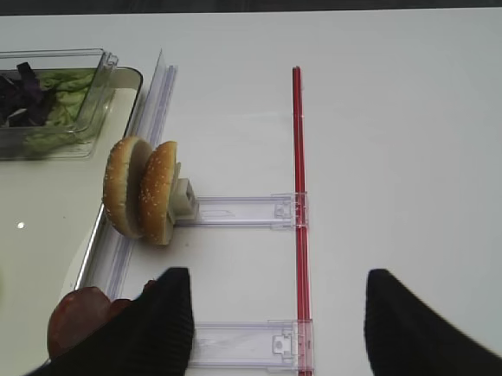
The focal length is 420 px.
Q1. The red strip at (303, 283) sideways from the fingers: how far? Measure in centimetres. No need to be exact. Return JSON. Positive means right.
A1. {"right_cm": 2}

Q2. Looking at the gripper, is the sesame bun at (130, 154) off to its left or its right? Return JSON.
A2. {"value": "left"}

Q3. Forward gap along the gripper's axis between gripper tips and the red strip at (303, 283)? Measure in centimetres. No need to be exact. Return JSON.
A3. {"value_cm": 21}

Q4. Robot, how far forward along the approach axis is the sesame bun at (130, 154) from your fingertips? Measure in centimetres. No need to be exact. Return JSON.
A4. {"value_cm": 23}

